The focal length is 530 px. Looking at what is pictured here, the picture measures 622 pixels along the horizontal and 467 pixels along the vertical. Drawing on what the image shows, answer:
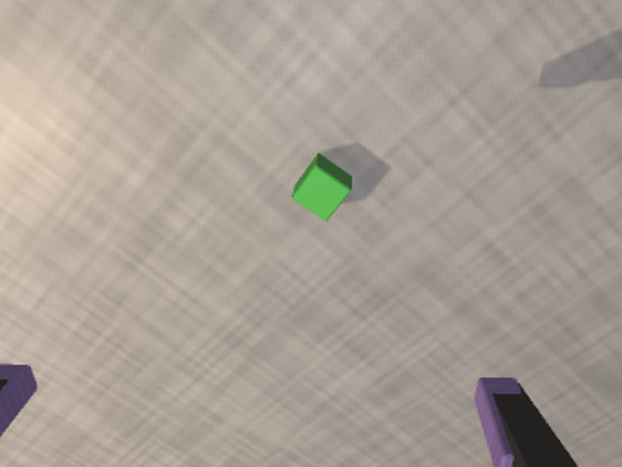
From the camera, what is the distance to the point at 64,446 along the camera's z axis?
321 millimetres

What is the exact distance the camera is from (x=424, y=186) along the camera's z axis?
23.2cm

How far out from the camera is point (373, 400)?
0.946 feet

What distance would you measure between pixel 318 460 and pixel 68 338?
159mm

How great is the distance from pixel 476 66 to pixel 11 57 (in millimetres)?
185

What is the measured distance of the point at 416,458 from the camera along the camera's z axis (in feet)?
1.00

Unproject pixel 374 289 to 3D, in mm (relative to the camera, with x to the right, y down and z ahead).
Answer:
(31, 28, 257)

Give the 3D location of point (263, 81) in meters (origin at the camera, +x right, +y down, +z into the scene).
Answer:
(-0.019, -0.061, 0.218)

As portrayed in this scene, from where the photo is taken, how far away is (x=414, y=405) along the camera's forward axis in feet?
0.94

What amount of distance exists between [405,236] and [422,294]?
0.109 feet

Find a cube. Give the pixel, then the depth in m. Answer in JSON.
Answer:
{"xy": [321, 186], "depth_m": 0.217}

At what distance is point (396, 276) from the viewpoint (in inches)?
9.95

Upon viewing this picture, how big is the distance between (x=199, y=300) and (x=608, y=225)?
0.643 ft

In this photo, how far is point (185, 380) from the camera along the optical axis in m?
0.29

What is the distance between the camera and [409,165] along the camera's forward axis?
0.23 meters
